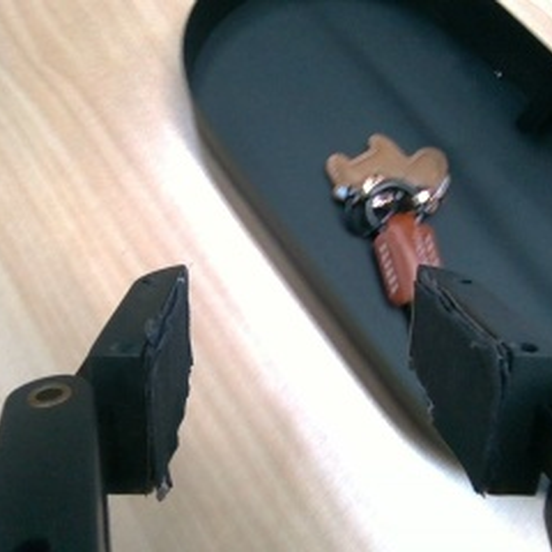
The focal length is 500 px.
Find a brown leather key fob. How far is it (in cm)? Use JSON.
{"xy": [403, 244], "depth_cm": 22.2}
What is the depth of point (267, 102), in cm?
25.8
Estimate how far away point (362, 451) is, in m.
0.203
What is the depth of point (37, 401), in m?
0.067
